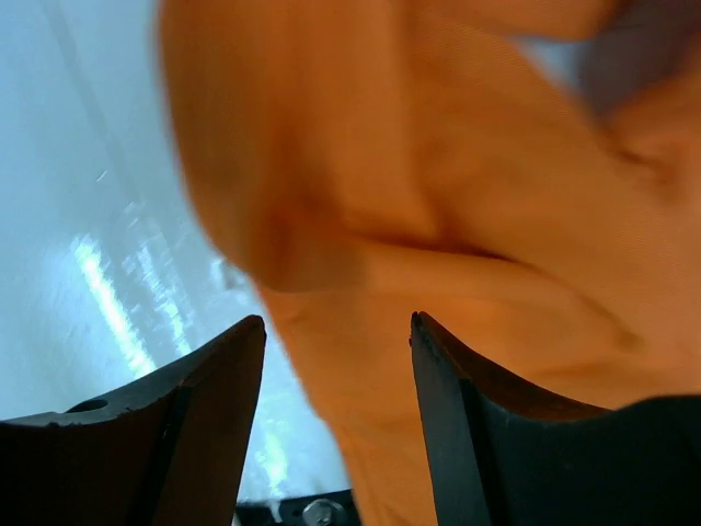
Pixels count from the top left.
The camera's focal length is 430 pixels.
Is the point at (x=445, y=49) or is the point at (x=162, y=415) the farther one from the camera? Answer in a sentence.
The point at (x=445, y=49) is farther.
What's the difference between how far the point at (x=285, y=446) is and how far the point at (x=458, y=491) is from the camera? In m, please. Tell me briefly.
Something like 0.218 m.
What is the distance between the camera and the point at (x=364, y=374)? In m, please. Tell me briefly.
0.251 m.
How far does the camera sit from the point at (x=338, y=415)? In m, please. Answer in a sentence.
I'd say 0.272 m.
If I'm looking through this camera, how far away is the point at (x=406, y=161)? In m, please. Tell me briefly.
Estimated at 0.205 m.
